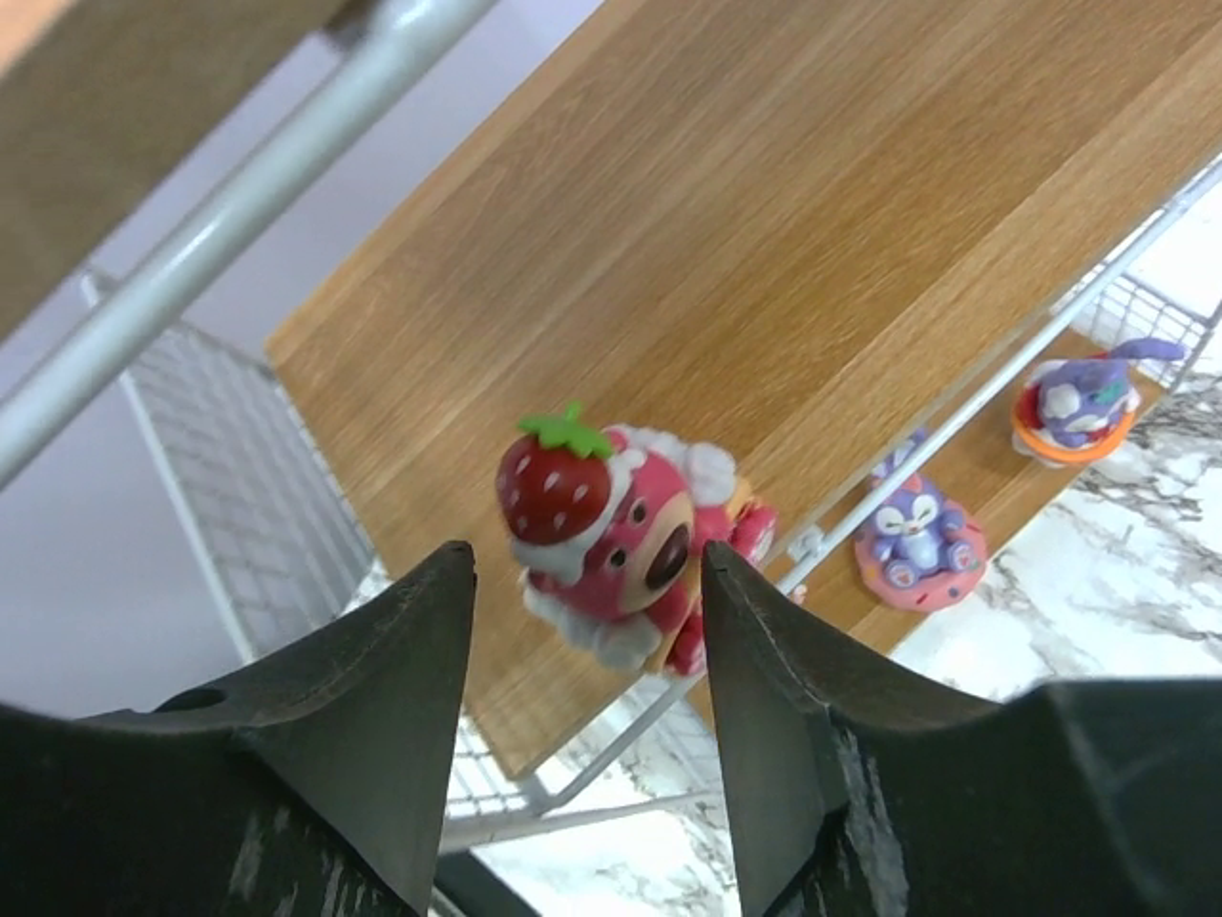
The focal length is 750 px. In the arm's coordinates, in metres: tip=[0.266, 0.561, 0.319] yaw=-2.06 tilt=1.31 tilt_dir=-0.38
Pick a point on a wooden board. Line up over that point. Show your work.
Wooden board: at (739, 228)
Where the gripper would land: (585, 561)
Gap right in the picture ≈ 0.030 m
Gap up in the picture ≈ 0.105 m
Picture right, in the arm's axes = (cos(yaw), sin(yaw)) = (cos(-2.06), sin(-2.06)) = (-0.470, -0.883)
Picture up, in the arm's axes = (-sin(yaw), cos(yaw)) = (0.883, -0.470)
Move = gap right · picture right + gap up · picture up = 0.030 · (-0.470, -0.883) + 0.105 · (0.883, -0.470) = (0.079, -0.076) m
New position = tip + move = (0.266, 0.561) + (0.079, -0.076) = (0.345, 0.485) m
Length of the move = √(0.079² + (-0.076)²) = 0.110 m
Lined up before moving (within 0.02 m)? 0.110 ≥ 0.02, so no
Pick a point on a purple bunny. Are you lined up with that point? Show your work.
Purple bunny: at (1083, 392)
Where the gripper would land: (585, 561)
Gap right in the picture ≈ 0.140 m
Gap up in the picture ≈ 0.110 m
Picture right, in the arm's axes = (cos(yaw), sin(yaw)) = (cos(-2.06), sin(-2.06)) = (-0.470, -0.883)
Picture up, in the arm's axes = (-sin(yaw), cos(yaw)) = (0.883, -0.470)
Move = gap right · picture right + gap up · picture up = 0.140 · (-0.470, -0.883) + 0.110 · (0.883, -0.470) = (0.031, -0.175) m
New position = tip + move = (0.266, 0.561) + (0.031, -0.175) = (0.297, 0.386) m
Length of the move = √(0.031² + (-0.175)²) = 0.178 m
Lined up (within 0.02 m)? 0.178 ≥ 0.02, so no
